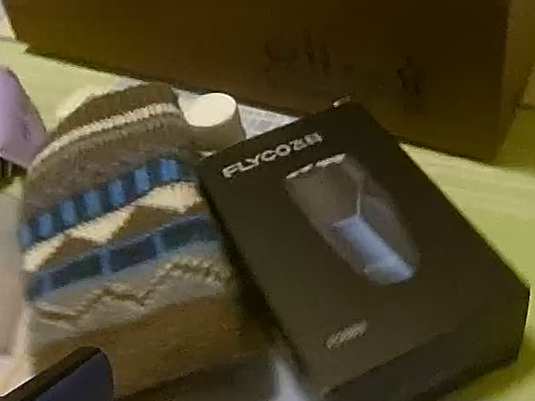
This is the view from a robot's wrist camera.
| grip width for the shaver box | 7.8 cm. |
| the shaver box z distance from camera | 22.8 cm. |
